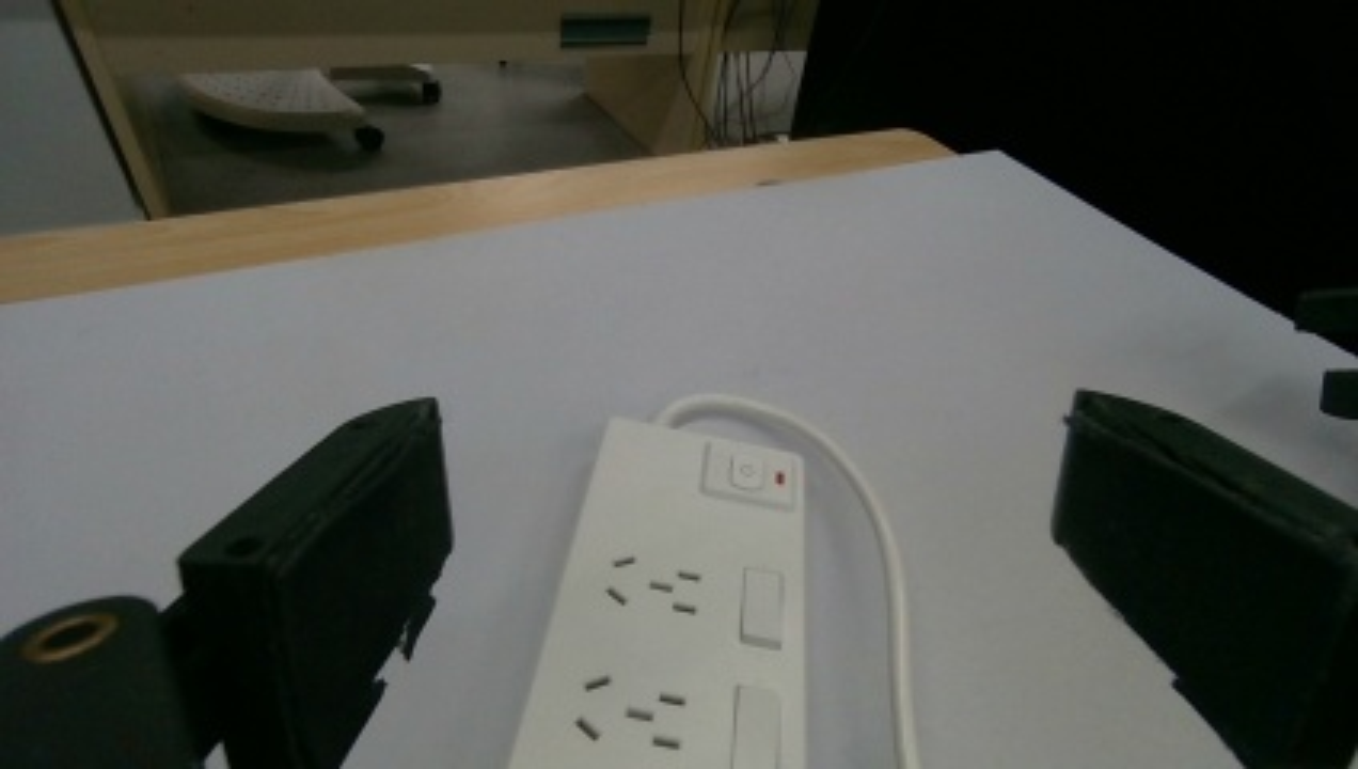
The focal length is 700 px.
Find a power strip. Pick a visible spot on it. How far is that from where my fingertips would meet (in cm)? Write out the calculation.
Where the fingertips would meet: pixel (738, 431), depth: about 11.4 cm
Power strip: pixel (674, 626), depth: about 22.9 cm
Ahead = object depth - fingertip depth = 22.9 - 11.4 = 11.5 cm
Right of the fingertips: about -1.1 cm
Down from the fingertips: about 7.2 cm
Distance = sqrt(ahead^2 + right^2 + down^2) = sqrt(11.5^2 + (-1.1)^2 + 7.2^2) = 13.6 cm
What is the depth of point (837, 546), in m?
0.295
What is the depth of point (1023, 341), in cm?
43.3
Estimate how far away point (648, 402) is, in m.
0.341
